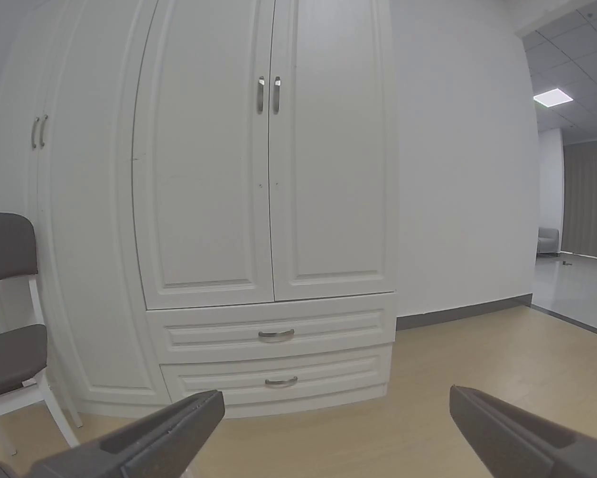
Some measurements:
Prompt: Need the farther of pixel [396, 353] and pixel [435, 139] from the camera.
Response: Pixel [435, 139] lies farther out.

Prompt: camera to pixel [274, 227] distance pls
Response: Around 0.71 m.

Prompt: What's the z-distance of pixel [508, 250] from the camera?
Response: Estimated at 1.43 m.

